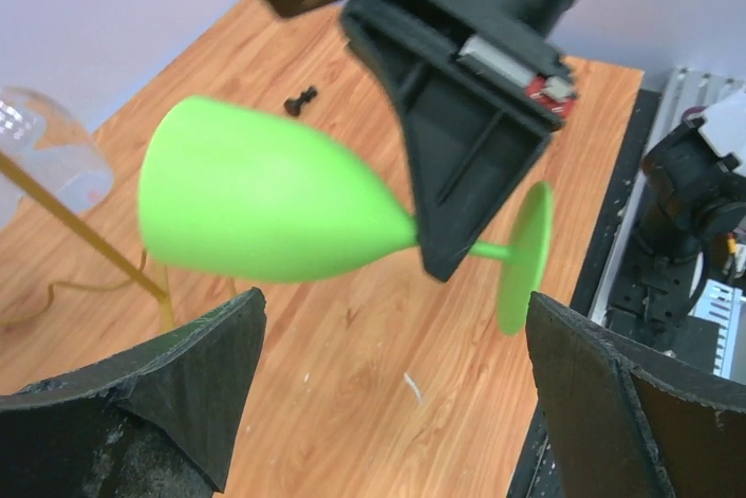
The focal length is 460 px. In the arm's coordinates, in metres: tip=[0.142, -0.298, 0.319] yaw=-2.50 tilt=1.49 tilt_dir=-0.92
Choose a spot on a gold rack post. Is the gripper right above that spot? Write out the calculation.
Gold rack post: at (86, 234)
Spot straight below the gripper: (426, 463)
Gap right in the picture ≈ -0.256 m
Gap up in the picture ≈ 0.137 m
Picture right, in the arm's axes = (cos(yaw), sin(yaw)) = (cos(-2.50), sin(-2.50)) = (-0.801, -0.598)
Picture up, in the arm's axes = (-sin(yaw), cos(yaw)) = (0.598, -0.801)
Move = gap right · picture right + gap up · picture up = -0.256 · (-0.801, -0.598) + 0.137 · (0.598, -0.801) = (0.287, 0.043) m
Target = tip + move = (0.142, -0.298) + (0.287, 0.043) = (0.429, -0.255) m
Distance to move = √(0.287² + 0.043²) = 0.290 m
Lined up (within 0.02 m)? 0.290 ≥ 0.02, so no
